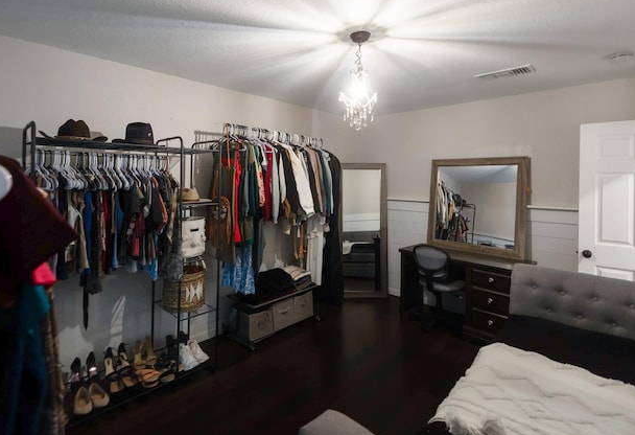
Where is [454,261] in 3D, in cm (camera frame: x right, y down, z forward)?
(135, 44, 326)

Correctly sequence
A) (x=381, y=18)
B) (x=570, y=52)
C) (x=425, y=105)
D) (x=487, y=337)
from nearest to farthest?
(x=381, y=18) → (x=570, y=52) → (x=487, y=337) → (x=425, y=105)

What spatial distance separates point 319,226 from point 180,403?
200 centimetres

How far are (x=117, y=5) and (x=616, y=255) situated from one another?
12.2 ft

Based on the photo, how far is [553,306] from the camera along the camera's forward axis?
6.77 feet

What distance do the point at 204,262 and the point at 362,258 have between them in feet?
7.09

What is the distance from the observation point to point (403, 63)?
2.46 m

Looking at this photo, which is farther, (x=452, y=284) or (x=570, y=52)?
(x=452, y=284)

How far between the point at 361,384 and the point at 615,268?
2.15 meters

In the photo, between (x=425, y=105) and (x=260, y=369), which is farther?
(x=425, y=105)

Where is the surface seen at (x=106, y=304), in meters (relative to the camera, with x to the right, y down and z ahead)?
(-1.59, 0.65, 2.44)

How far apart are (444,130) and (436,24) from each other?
82.2 inches

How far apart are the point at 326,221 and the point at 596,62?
2.59m

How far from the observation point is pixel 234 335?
121 inches

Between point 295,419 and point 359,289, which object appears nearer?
point 295,419

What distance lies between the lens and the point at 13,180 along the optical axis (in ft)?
2.23

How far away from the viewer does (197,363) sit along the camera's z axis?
2.53 meters

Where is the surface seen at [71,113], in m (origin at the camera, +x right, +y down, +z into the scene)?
(-1.71, -0.72, 2.25)

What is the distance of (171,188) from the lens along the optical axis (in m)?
2.36

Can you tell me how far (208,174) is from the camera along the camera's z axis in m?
3.04

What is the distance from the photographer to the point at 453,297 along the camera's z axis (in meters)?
3.78

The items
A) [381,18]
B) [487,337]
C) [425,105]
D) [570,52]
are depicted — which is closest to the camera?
[381,18]

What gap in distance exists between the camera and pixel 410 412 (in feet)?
7.04
